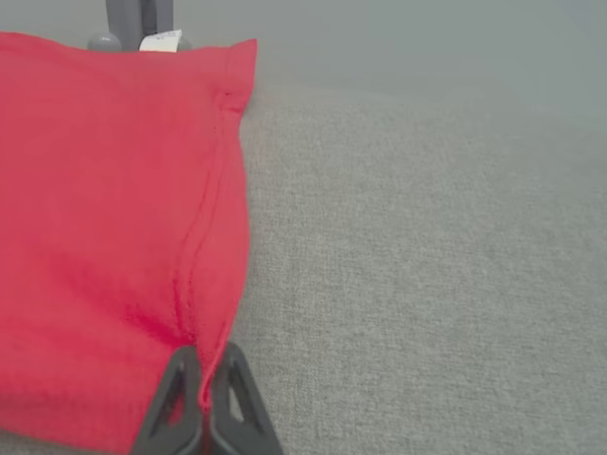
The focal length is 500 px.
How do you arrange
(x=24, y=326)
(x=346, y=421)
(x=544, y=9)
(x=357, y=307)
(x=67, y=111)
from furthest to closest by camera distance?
(x=544, y=9) → (x=67, y=111) → (x=357, y=307) → (x=346, y=421) → (x=24, y=326)

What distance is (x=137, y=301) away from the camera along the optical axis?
16.1 centimetres

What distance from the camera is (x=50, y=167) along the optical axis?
209 millimetres

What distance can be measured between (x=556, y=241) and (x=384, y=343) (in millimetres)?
111

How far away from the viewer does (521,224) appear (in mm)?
260

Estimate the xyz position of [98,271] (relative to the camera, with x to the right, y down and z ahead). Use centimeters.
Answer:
(-7.2, 1.4, 16.8)

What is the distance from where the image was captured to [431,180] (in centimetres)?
26.7

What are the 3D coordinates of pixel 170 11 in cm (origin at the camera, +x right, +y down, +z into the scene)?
(-13.9, -22.3, 54.5)

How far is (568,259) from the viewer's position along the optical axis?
252 mm

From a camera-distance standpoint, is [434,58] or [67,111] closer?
[67,111]

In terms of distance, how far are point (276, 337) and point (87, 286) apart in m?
0.070

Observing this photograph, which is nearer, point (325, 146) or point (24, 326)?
point (24, 326)

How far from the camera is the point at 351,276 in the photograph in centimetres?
21.3

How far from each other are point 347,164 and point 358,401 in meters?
0.126

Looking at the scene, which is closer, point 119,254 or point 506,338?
point 119,254

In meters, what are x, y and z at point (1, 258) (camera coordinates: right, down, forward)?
(-0.109, 0.009, 0.167)

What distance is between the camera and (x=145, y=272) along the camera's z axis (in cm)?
16.9

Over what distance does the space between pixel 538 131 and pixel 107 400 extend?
277 mm

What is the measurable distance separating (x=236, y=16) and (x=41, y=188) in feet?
1.343

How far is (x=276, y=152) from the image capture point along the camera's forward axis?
0.850 feet

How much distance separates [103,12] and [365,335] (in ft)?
1.584

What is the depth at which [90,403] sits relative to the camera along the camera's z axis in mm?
133

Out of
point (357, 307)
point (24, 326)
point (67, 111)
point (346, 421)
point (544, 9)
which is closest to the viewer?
point (24, 326)
